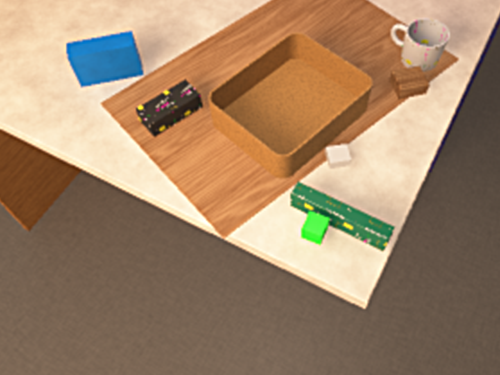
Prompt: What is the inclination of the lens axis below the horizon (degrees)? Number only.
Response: 58

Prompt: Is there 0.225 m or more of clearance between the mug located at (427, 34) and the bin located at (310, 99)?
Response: No.

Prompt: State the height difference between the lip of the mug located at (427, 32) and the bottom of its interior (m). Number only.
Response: 0.061

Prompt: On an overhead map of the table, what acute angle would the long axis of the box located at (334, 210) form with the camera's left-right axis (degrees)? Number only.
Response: 32

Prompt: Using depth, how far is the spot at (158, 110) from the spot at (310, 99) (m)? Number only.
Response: 0.287

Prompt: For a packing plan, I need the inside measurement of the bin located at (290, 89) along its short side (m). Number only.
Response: 0.193

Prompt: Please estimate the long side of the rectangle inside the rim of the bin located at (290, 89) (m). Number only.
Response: 0.233

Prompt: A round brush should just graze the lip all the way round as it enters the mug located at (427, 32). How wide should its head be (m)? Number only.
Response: 0.074

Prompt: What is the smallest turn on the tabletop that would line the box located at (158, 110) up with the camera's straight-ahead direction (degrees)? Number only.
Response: 56

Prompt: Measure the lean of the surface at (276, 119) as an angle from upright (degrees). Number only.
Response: 90

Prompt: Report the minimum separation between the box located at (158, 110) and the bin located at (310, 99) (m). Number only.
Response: 0.032

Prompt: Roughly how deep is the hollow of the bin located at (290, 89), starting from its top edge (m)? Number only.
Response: 0.063

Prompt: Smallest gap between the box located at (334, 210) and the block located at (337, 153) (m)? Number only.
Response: 0.073

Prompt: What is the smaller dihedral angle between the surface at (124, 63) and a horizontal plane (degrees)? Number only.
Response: 90

